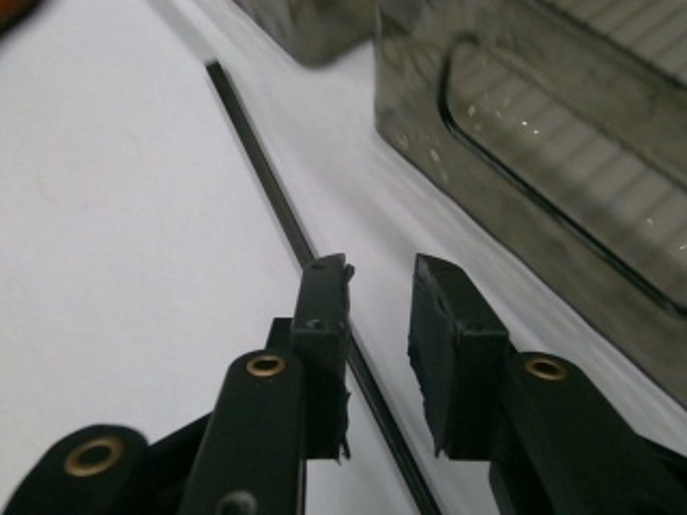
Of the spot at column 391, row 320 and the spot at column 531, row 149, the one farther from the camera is the spot at column 531, row 149.
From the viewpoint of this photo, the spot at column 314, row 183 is 16.6 cm away.
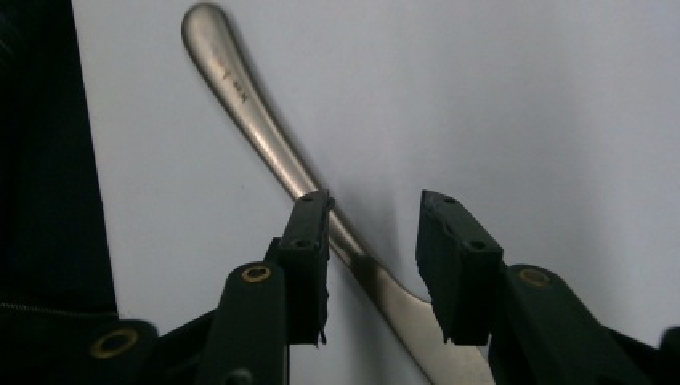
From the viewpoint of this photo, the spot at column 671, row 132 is 12.5 cm away.
